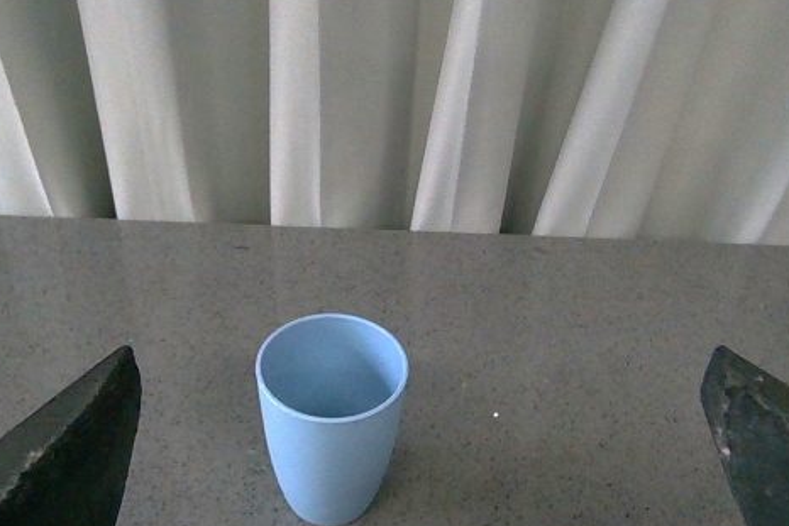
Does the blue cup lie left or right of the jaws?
Left.
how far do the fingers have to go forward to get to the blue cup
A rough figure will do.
22 centimetres.
